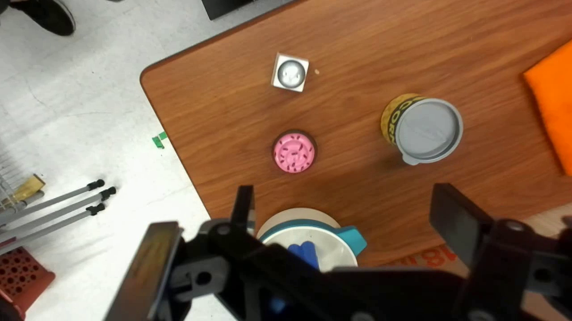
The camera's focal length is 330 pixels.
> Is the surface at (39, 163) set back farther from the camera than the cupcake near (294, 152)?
yes
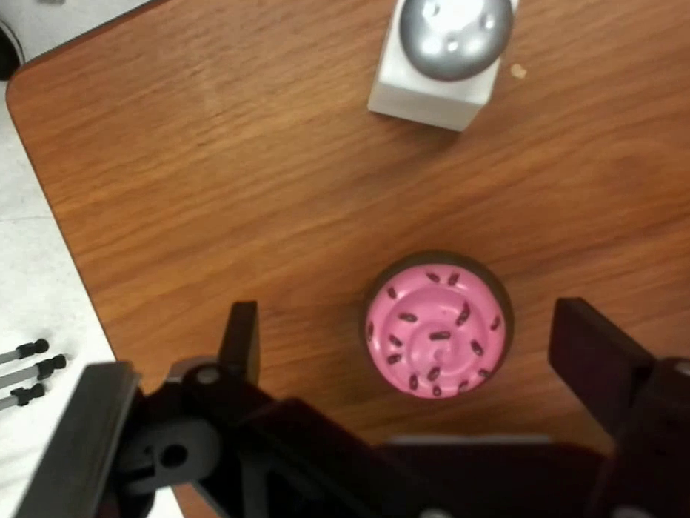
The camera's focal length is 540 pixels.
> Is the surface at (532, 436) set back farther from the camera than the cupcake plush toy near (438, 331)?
yes
